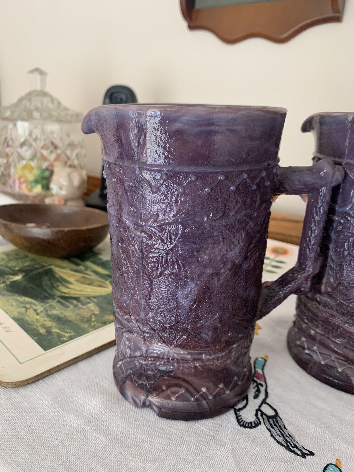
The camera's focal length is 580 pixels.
The camera is separated from the pitcher rim at 201,106 by 37.3 centimetres.
In this image, the depth of the pitcher handle at 310,232 is roughly 41.2 centimetres.
From the lens, the purple slag glass pitcher at 198,246 is about 36.7 centimetres away.
Checking the textured glass base at 179,394 against pixel 36,327, the one with less depth is the textured glass base at 179,394.
The actual distance between the purple slag glass pitcher at 198,246 and the pitcher handle at 310,232 is close to 9.4 centimetres.
A straight line from the pitcher rim at 201,106 to the textured glass base at 179,394 would be 19.3 centimetres long.
Along the camera's viewing axis, pixel 74,282 is 58.4 centimetres out.
Going straight from pixel 255,175 to pixel 36,327 covers 23.6 centimetres.
